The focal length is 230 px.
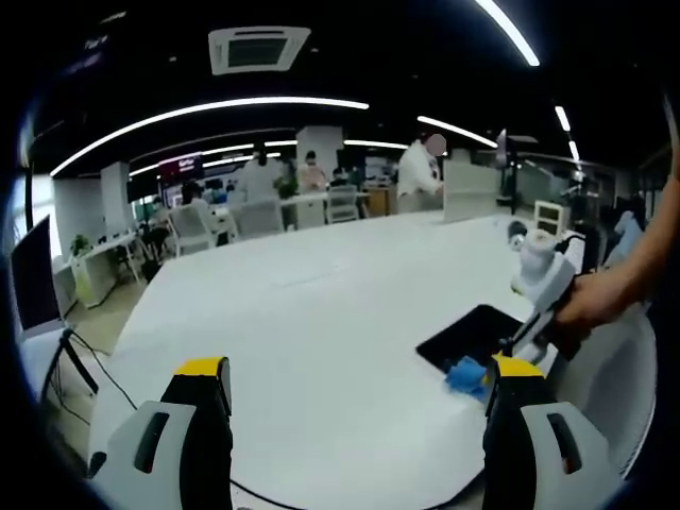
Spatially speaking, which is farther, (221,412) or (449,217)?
(449,217)

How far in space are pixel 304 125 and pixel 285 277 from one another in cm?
561.8

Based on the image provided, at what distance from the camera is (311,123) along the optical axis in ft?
16.37

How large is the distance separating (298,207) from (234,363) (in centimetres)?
287.2

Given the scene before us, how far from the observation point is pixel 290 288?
58.4 centimetres

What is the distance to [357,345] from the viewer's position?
0.37 metres

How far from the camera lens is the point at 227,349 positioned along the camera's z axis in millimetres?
354

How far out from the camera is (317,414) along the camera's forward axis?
24.0 centimetres

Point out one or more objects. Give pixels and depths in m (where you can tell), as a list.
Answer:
- bare table (319, 309): 0.485 m
- cloth (464, 376): 0.244 m
- mirror (469, 334)
- monitor (33, 278)

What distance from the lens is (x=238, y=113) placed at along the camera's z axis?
4060mm

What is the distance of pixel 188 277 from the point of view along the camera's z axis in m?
0.67

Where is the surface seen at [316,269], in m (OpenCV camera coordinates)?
(-0.114, 0.033, 0.700)

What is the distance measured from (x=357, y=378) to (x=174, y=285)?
0.71m

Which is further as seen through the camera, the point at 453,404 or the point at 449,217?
the point at 449,217

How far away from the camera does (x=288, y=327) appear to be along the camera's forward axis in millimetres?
425

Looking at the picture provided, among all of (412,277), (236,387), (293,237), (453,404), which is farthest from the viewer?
(293,237)

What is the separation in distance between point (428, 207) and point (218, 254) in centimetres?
153.4

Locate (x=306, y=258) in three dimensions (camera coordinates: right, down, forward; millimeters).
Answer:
(-164, 0, 794)
